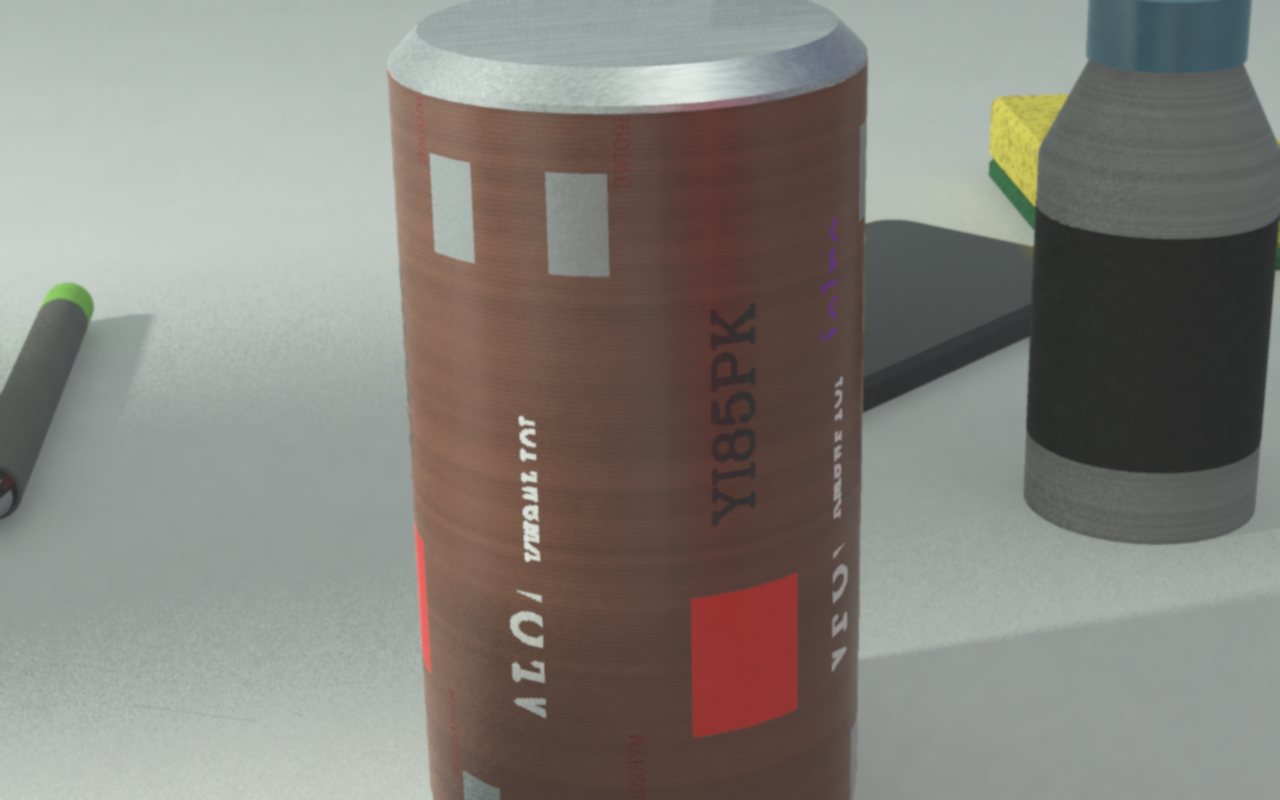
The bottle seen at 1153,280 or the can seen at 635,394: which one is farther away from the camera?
the bottle
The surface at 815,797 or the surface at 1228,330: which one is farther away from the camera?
the surface at 1228,330
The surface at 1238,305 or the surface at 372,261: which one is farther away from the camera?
the surface at 372,261
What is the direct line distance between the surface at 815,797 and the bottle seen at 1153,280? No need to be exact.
140 millimetres
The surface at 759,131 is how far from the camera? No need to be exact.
286 millimetres
